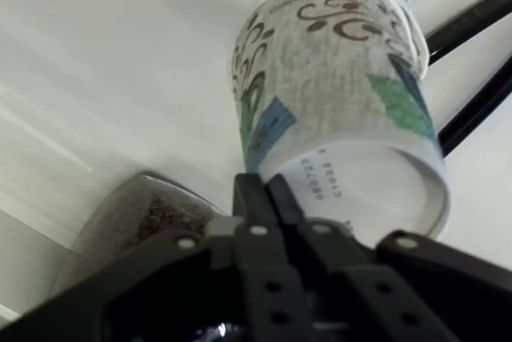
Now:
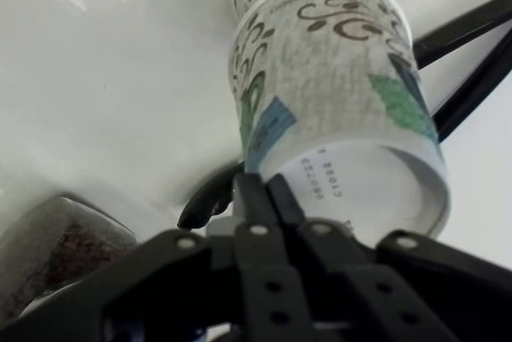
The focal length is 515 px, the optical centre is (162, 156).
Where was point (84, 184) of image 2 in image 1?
[163, 161]
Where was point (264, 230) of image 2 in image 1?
on the gripper
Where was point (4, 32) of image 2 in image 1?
[84, 35]
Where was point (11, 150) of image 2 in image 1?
[97, 136]
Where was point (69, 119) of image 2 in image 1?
[145, 106]
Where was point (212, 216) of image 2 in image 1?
hidden
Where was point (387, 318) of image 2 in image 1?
on the gripper
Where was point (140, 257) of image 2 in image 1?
on the gripper
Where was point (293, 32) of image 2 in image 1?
moved
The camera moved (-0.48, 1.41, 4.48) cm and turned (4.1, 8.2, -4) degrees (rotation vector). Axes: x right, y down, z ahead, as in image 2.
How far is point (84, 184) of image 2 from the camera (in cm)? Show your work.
In image 1: (163, 161)
Lens distortion: small
With the camera's turn undone = (163, 161) rotated by (-4.1, -8.2, 4) degrees = (87, 196)
Shift in y = 196 - 184 = 12 px
Pixels from centre = 196 - 156 = 40 px
Depth = (focal length · move down - pixels from centre · move ahead) / shift = (515 · 1.41 - 40 · 4.48) / 12 = (726.15 - 179.2) / 12 = 546.95 / 12 = 45.6 cm
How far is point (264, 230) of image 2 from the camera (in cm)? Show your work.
In image 1: it moves with the camera, so can't triangulate
Estimated depth ≈ 12.8 cm
